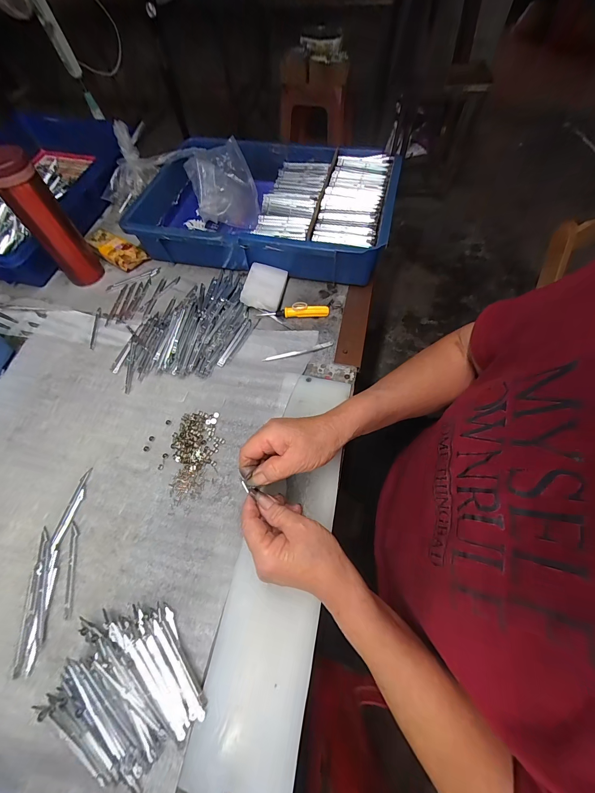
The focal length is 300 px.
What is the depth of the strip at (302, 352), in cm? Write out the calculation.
Opposite edges: (263, 361), (333, 344)
Actual size across the line of sight ≈ 10.7 cm
Size in the image = √((333 − 263)² + (361 − 344)²) = 72 px
Depth = focal length × actual size ÷ size in the image = 300 × 10.7 ÷ 72 = 44.6 cm
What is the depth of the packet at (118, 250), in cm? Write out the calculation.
Opposite edges: (89, 235), (143, 264)
Actual size across the line of sight ≈ 11.2 cm
Size in the image = √((143 − 89)² + (264 − 235)²) = 61 px
Depth = focal length × actual size ÷ size in the image = 300 × 11.2 ÷ 61 = 55.1 cm
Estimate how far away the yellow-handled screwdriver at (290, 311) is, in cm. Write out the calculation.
Opposite edges: (259, 313), (329, 312)
Actual size across the line of sight ≈ 11.2 cm
Size in the image = √((329 − 259)² + (313 − 312)²) = 70 px
Depth = focal length × actual size ÷ size in the image = 300 × 11.2 ÷ 70 = 48.0 cm
